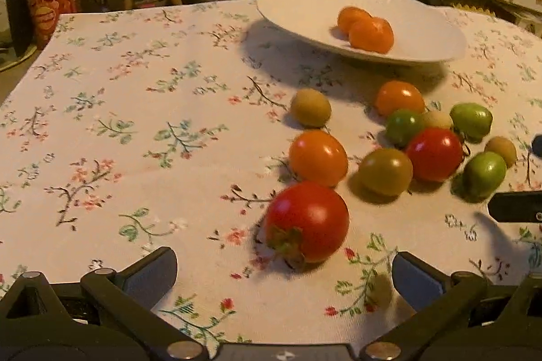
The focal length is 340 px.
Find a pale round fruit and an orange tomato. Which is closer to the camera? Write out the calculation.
Pale round fruit: at (311, 109), depth ≈ 22.3 cm
Orange tomato: at (318, 158), depth ≈ 18.3 cm
Comparison: 18.3 < 22.3
Answer: orange tomato
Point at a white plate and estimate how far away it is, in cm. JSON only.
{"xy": [306, 9], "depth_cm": 33.7}
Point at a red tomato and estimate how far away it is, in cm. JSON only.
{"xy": [434, 152], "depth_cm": 18.5}
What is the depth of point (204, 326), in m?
0.137
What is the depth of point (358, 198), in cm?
19.3
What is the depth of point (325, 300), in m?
0.149
